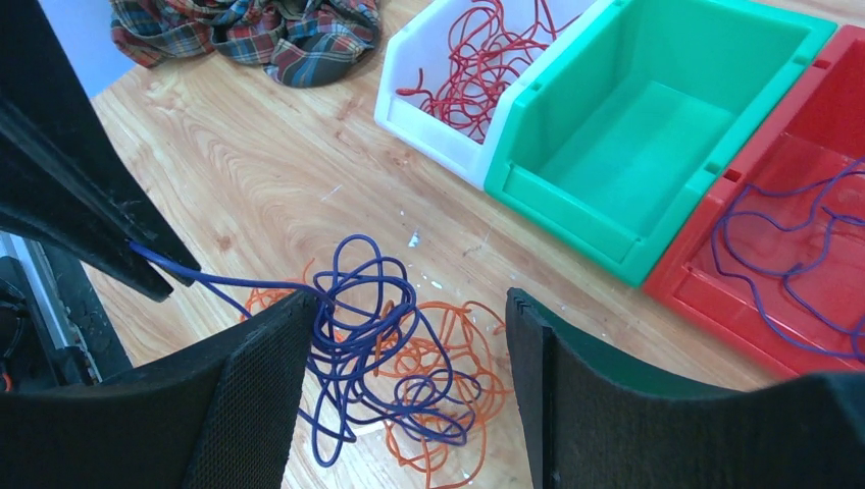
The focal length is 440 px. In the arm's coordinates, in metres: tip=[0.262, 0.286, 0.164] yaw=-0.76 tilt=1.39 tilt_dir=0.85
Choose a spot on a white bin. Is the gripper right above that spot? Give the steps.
White bin: at (428, 138)
Going straight down, the gripper lands at: (472, 389)
Error right in the picture ≈ -0.019 m
Error up in the picture ≈ 0.177 m
Picture right, in the arm's axes = (cos(yaw), sin(yaw)) = (cos(-0.76), sin(-0.76)) = (0.725, -0.689)
Picture up, in the arm's axes = (-sin(yaw), cos(yaw)) = (0.689, 0.725)
Move = error right × picture right + error up × picture up = -0.019 × (0.725, -0.689) + 0.177 × (0.689, 0.725) = (0.108, 0.141) m
Goal = tip + move = (0.262, 0.286) + (0.108, 0.141) = (0.370, 0.427) m
Length of the move = √(0.108² + 0.141²) = 0.178 m
Lined up (within 0.02 m)? 0.178 ≥ 0.02, so no
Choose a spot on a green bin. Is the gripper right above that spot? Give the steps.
Green bin: at (653, 132)
Going straight down, the gripper lands at: (472, 389)
Error right in the picture ≈ 0.148 m
Error up in the picture ≈ 0.178 m
Picture right, in the arm's axes = (cos(yaw), sin(yaw)) = (cos(-0.76), sin(-0.76)) = (0.725, -0.689)
Picture up, in the arm's axes = (-sin(yaw), cos(yaw)) = (0.689, 0.725)
Move = error right × picture right + error up × picture up = 0.148 × (0.725, -0.689) + 0.178 × (0.689, 0.725) = (0.230, 0.027) m
Goal = tip + move = (0.262, 0.286) + (0.230, 0.027) = (0.492, 0.313) m
Length of the move = √(0.230² + 0.027²) = 0.232 m
Lined up (within 0.02 m)? 0.232 ≥ 0.02, so no
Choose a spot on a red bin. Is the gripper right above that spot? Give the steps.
Red bin: at (734, 318)
Going straight down, the gripper lands at: (472, 389)
Error right in the picture ≈ 0.144 m
Error up in the picture ≈ 0.021 m
Picture right, in the arm's axes = (cos(yaw), sin(yaw)) = (cos(-0.76), sin(-0.76)) = (0.725, -0.689)
Picture up, in the arm's axes = (-sin(yaw), cos(yaw)) = (0.689, 0.725)
Move = error right × picture right + error up × picture up = 0.144 × (0.725, -0.689) + 0.021 × (0.689, 0.725) = (0.119, -0.084) m
Goal = tip + move = (0.262, 0.286) + (0.119, -0.084) = (0.381, 0.202) m
Length of the move = √(0.119² + (-0.084)²) = 0.146 m
Lined up (within 0.02 m)? 0.146 ≥ 0.02, so no
